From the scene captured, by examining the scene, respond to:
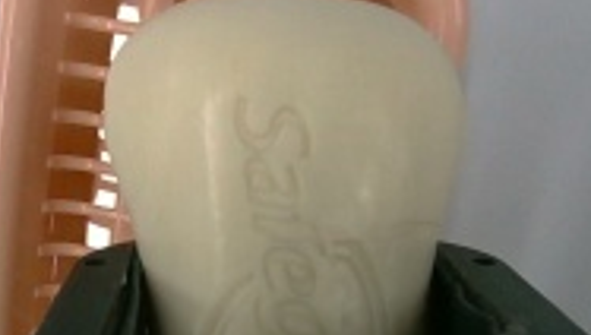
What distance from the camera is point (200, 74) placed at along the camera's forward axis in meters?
0.081

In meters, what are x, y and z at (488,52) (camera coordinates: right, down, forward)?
(0.041, -0.024, 0.157)

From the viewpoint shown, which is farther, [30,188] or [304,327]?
[30,188]

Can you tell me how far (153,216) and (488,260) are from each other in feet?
0.151

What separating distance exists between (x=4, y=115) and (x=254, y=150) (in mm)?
73

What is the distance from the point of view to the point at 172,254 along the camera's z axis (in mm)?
83

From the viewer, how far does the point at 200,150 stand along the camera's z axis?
80 mm

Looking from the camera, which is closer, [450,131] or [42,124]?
[450,131]

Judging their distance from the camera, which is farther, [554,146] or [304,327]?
[554,146]

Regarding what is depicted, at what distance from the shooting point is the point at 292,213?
80 mm

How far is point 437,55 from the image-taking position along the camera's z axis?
9.0 centimetres

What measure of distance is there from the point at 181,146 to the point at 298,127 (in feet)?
0.046

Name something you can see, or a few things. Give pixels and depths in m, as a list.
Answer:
- pink slatted soap dish (64, 71): 0.139 m

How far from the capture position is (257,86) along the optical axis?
3.17 inches

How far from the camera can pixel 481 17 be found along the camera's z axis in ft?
0.511

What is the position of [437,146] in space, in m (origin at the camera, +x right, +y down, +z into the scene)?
(0.017, -0.002, 0.088)

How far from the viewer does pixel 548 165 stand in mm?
159
